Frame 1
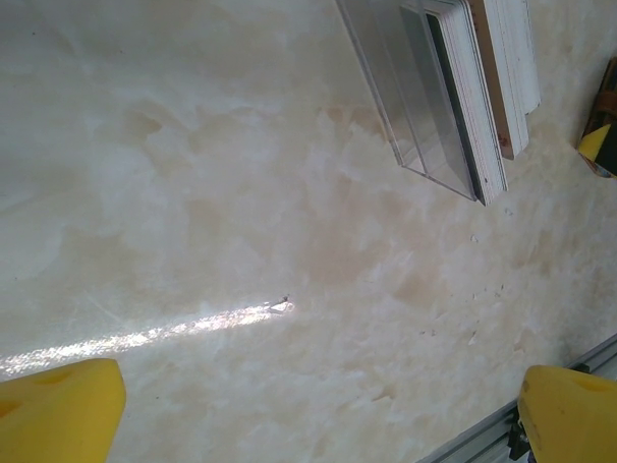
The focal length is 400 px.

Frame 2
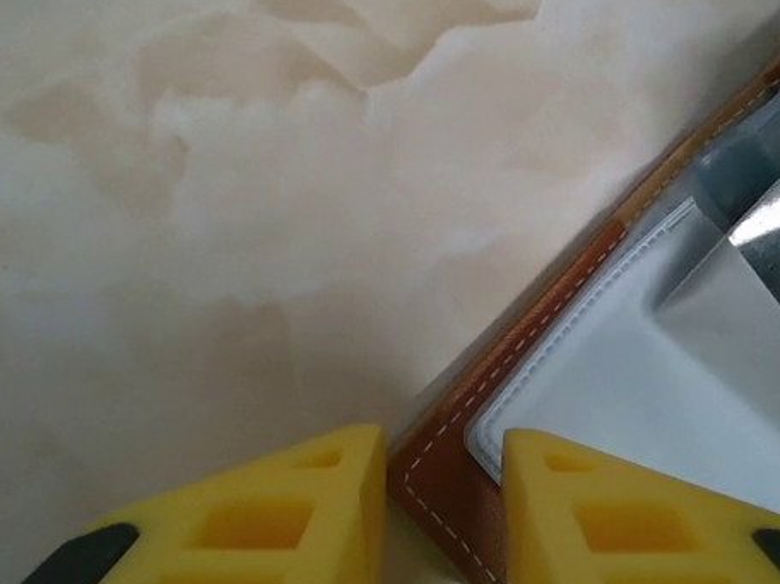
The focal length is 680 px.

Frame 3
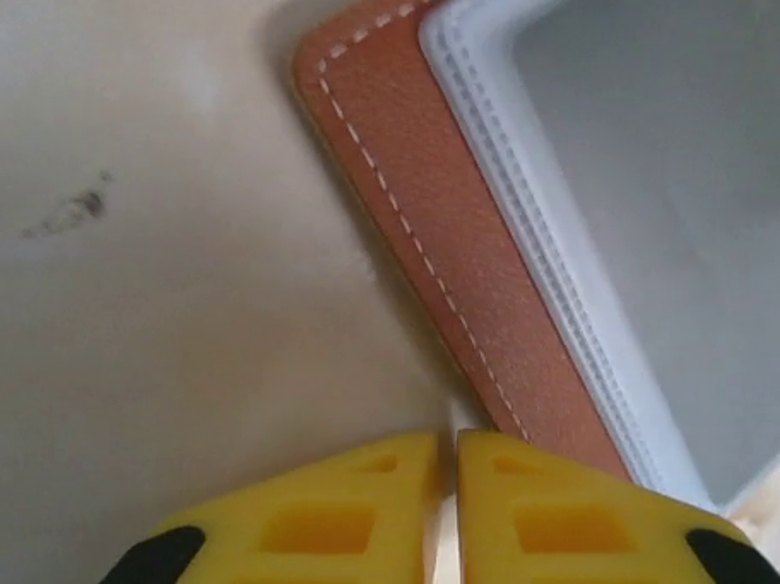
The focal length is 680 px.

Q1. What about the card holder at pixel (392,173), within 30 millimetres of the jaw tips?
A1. no

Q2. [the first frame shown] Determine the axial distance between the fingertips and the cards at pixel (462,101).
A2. 93 millimetres

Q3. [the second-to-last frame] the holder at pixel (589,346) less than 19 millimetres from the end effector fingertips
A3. no

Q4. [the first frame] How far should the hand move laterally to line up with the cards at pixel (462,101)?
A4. right by 54 millimetres

